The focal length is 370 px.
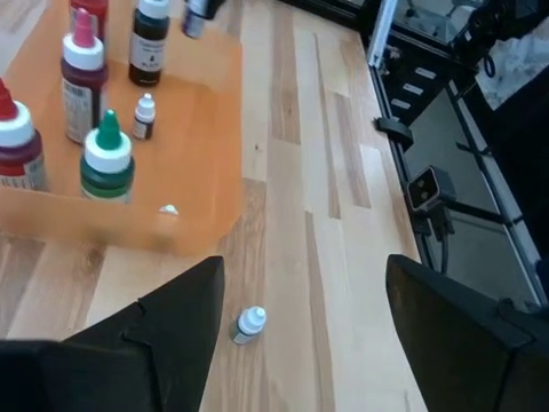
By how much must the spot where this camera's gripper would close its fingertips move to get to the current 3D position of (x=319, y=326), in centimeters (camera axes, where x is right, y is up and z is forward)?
(2.9, -8.6, 21.5)

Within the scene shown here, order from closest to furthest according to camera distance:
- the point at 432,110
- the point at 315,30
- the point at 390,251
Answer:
the point at 390,251, the point at 315,30, the point at 432,110

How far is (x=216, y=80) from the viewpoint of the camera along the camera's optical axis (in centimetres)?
45.3

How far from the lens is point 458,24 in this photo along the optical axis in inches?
129.73

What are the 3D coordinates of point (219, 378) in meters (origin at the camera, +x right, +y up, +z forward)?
(-0.041, -0.126, 0.270)

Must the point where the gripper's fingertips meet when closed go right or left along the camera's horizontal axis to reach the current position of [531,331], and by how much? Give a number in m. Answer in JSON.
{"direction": "right", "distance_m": 0.033}

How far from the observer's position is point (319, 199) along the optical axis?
41.6cm

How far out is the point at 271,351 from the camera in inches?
11.65

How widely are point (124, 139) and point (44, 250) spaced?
11.6cm

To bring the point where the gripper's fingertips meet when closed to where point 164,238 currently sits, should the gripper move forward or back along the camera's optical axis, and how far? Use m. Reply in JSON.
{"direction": "forward", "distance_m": 0.180}

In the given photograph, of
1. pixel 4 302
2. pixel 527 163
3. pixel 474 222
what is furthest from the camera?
pixel 527 163

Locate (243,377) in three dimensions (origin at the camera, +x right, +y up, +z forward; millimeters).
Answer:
(-24, -129, 277)

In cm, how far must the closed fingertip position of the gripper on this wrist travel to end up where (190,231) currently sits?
18.7

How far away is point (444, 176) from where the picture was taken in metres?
0.438

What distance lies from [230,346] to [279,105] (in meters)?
0.320

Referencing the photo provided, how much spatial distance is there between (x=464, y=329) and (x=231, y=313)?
25.3 centimetres

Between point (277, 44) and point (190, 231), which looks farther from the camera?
point (277, 44)

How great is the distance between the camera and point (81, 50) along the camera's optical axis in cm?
27.6

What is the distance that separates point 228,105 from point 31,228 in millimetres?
227

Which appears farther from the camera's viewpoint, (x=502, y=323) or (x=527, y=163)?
(x=527, y=163)

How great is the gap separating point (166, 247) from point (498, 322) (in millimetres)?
271

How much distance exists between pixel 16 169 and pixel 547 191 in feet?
8.035

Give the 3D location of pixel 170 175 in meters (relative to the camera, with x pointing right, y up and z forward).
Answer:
(-0.101, 0.029, 0.361)

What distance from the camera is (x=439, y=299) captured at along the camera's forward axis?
0.252 feet

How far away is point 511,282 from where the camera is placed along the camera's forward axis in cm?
184.2

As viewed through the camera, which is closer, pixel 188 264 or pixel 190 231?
pixel 190 231

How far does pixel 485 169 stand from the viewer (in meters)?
2.424
